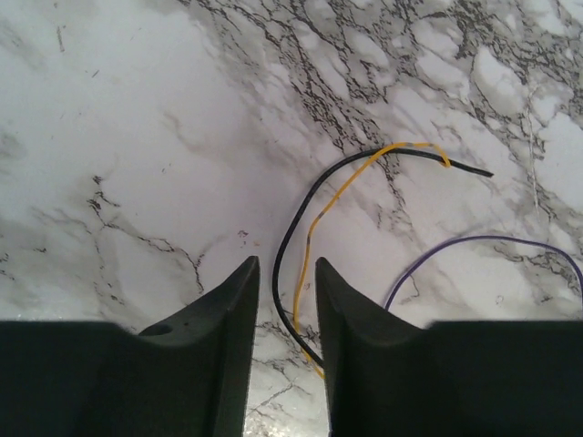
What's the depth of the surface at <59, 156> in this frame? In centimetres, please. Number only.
13.9
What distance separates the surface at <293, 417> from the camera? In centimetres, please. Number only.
16.9
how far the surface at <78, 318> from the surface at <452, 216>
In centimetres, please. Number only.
17.9
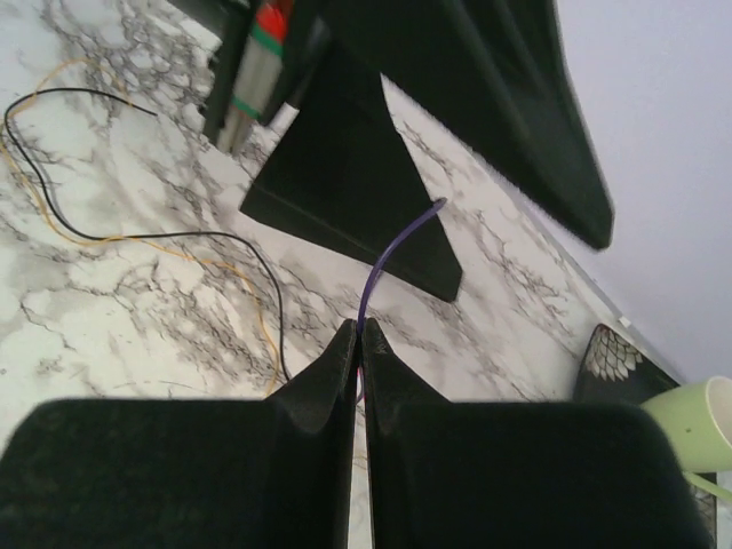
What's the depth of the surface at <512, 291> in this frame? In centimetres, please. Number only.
54.3
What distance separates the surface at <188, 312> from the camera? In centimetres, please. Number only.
37.2
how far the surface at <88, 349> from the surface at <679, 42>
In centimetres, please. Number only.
63.1
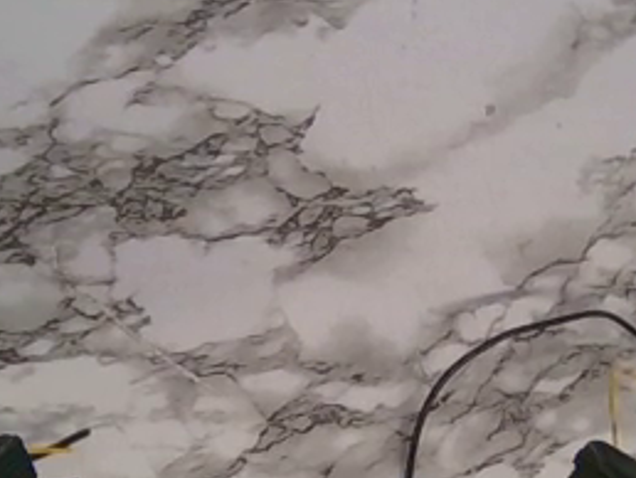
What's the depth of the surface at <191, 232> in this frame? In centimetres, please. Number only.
33.8
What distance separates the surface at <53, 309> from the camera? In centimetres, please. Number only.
31.1
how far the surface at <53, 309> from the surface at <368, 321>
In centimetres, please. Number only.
11.1
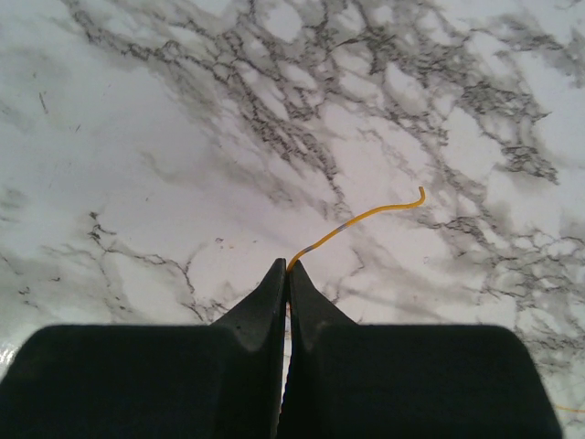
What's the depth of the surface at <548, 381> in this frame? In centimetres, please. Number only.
30.5
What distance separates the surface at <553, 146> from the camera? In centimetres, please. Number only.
28.6
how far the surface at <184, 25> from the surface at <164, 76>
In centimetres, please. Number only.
2.8
